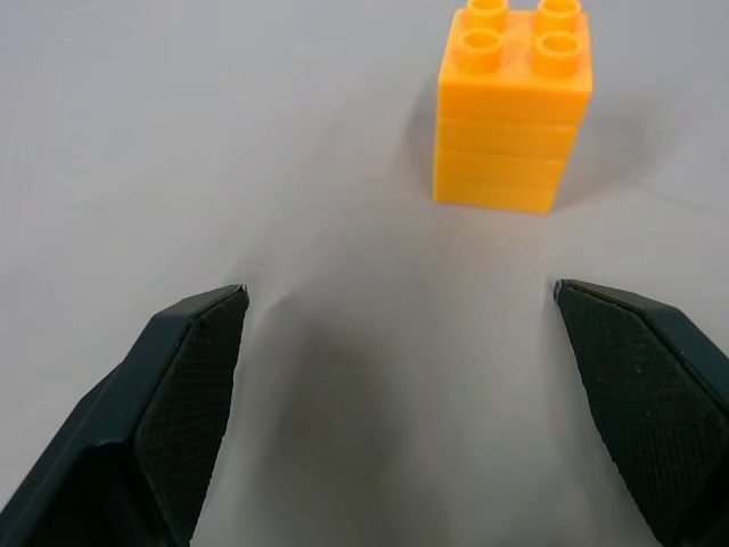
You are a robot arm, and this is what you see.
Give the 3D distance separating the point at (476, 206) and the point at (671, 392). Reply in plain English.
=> distance from the point at (476, 206) to the point at (671, 392) is roughly 6.8 cm
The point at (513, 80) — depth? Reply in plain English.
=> Relative to the camera, the point at (513, 80) sits at a depth of 9.0 cm.
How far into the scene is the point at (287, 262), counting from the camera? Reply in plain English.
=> The point at (287, 262) has a depth from the camera of 11.5 cm.
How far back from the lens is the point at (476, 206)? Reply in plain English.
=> The camera sees the point at (476, 206) at a depth of 12.0 cm.
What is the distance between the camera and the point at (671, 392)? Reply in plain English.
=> The z-distance from the camera to the point at (671, 392) is 6.3 cm.
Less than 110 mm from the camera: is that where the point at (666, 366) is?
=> Yes.
